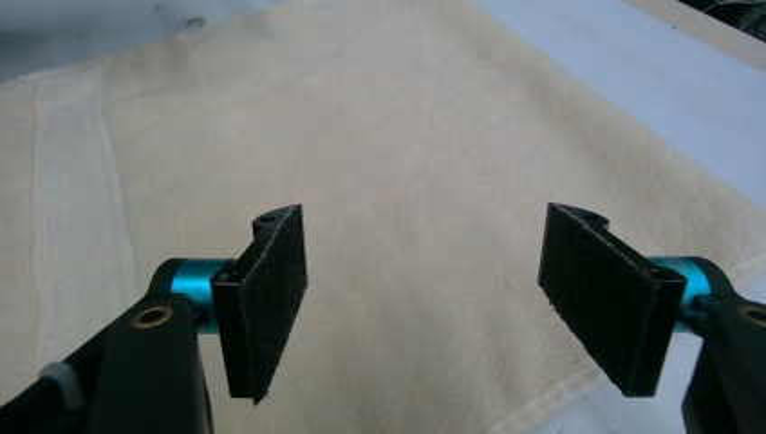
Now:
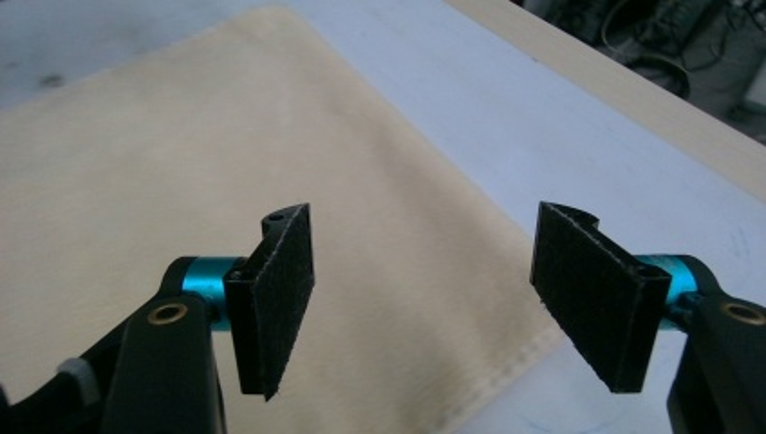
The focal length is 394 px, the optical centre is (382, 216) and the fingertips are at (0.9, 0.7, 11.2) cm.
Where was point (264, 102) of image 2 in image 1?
[408, 45]
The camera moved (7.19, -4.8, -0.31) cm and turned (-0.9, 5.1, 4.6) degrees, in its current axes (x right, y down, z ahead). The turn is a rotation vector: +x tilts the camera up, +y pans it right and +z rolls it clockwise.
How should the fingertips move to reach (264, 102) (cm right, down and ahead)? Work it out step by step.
Match in image 1: (408, 45)
Lens distortion: small
Corrected for the turn = (408, 45) rotated by (0.9, -5.1, -4.6) degrees = (359, 38)
Shift in x = 359 - 264 = 95 px
Pixels from centre = 359 - 382 = -23 px
Depth = (focal length · move right - pixels from centre · move ahead) / shift = (394 · 7.19 - (-23) · (-0.31)) / 95 = (2832.86 - 7.13) / 95 = 2825.73 / 95 = 29.7 cm
Right of the camera = (x - centre x) · depth / focal length = (264 - 382) · 29.7 / 394 = -8.9 cm
Down from the camera = (y - centre y) · depth / focal length = (102 - 216) · 29.7 / 394 = -8.6 cm
Offset = (right, down, depth) - fingertips = (-8.9, -8.6, 29.7) - (0.9, 0.7, 11.2) = (-9.8, -9.3, 18.5) cm
Between the fingers? no
